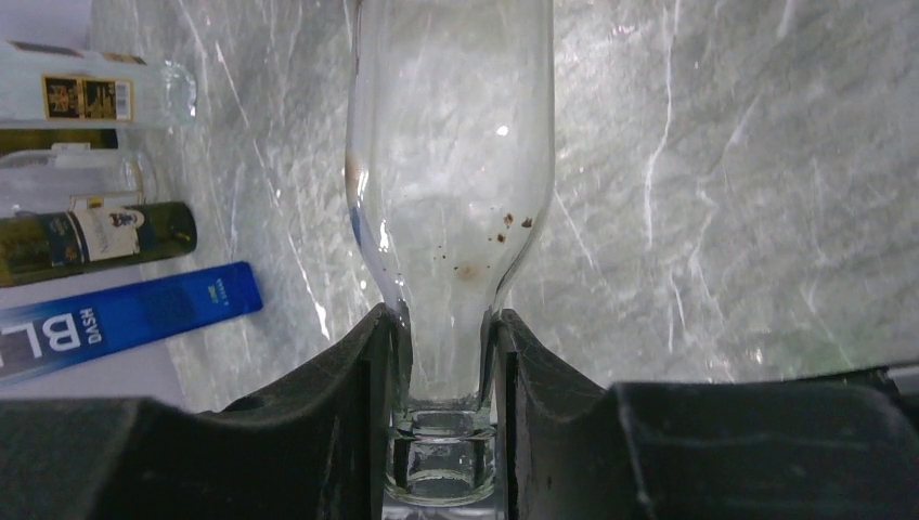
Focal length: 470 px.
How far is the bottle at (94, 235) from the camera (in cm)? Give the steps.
True span ~ 7.0 cm
Edge pixels: (91, 209), (100, 270)
Span in the image = sqrt((100 - 91)**2 + (270 - 209)**2) = 62 px
Distance from the camera = focal length * true span / span in the image = 470 * 7.0 / 62 = 53.1 cm
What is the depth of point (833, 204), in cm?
18.7
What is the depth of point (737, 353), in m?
0.221
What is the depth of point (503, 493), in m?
0.117
